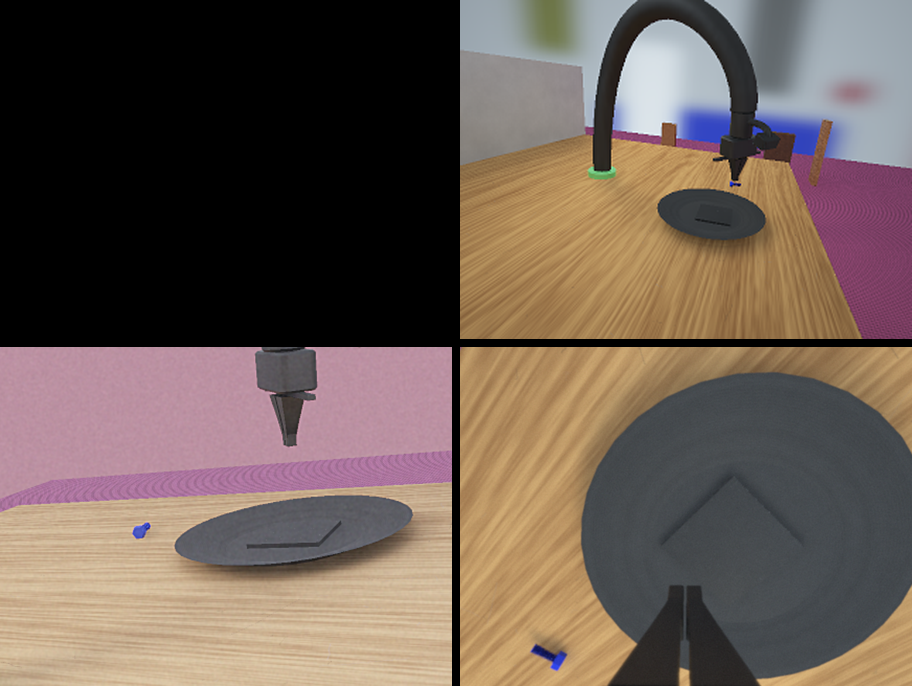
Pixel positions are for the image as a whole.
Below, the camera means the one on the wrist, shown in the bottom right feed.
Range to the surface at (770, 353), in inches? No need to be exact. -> 7 in.
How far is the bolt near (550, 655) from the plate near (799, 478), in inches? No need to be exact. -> 12 in.
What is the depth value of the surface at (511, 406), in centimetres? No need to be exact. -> 19 cm.
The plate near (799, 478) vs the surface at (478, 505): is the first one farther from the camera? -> No.
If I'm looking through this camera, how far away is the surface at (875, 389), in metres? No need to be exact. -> 0.17 m.
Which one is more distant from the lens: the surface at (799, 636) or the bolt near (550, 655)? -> The bolt near (550, 655).
